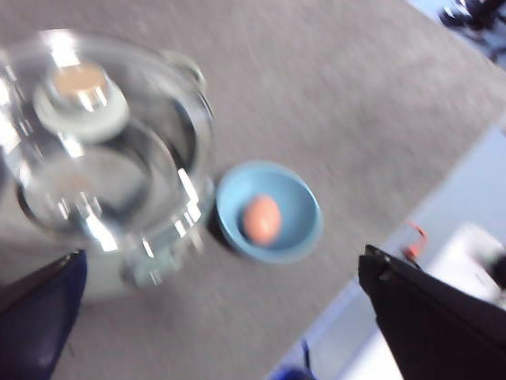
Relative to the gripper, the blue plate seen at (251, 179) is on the right.
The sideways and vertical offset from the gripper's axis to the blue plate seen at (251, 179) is 3 centimetres to the right and 10 centimetres down.
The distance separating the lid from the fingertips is 25 centimetres.
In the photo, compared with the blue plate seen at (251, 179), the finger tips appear lower.
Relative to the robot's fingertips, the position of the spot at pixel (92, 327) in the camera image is lower.
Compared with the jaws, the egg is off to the right.
